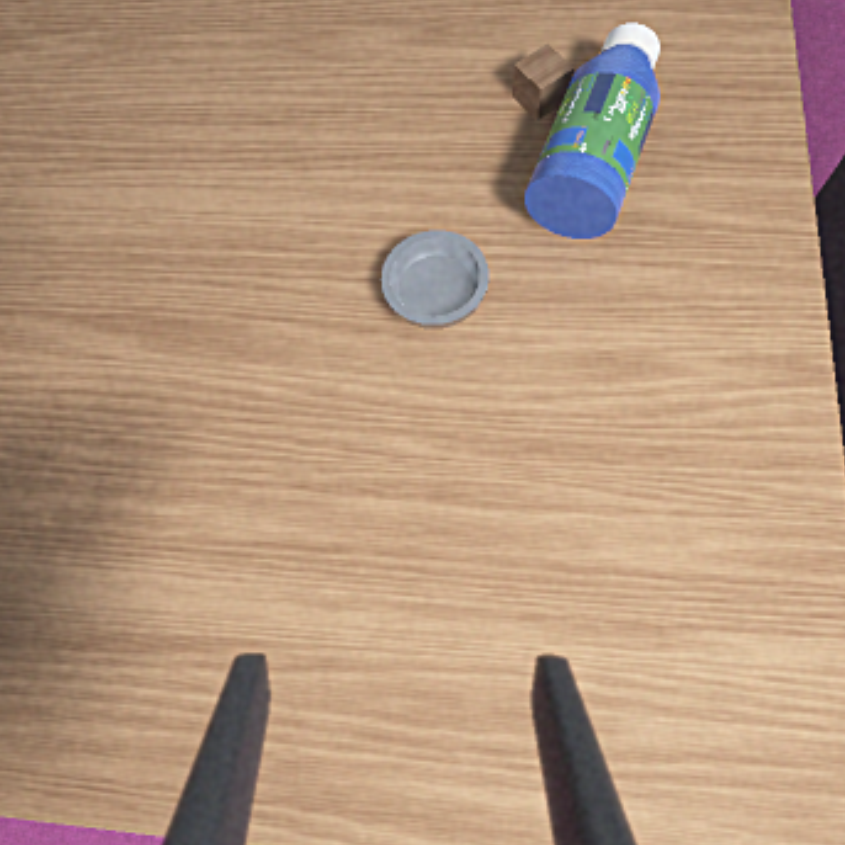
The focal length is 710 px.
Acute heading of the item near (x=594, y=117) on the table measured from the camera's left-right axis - 69 degrees
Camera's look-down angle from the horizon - 70 degrees
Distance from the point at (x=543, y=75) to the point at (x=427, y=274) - 13.1 centimetres
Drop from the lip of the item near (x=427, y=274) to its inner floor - 1.1 centimetres
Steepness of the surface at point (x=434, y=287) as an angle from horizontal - 0 degrees
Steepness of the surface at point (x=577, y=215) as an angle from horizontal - 90 degrees
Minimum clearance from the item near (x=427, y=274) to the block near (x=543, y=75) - 9.6 centimetres
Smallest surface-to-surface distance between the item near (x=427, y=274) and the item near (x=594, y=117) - 3.3 centimetres
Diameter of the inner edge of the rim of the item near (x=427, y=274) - 4.7 centimetres
